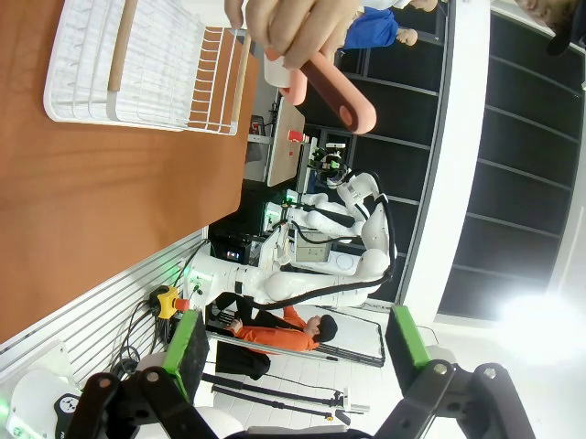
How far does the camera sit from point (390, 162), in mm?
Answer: 4567
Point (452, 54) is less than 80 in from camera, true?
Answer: No
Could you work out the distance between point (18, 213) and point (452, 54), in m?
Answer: 4.878
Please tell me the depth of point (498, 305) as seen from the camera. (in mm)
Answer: 4267
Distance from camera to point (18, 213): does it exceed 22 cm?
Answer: Yes
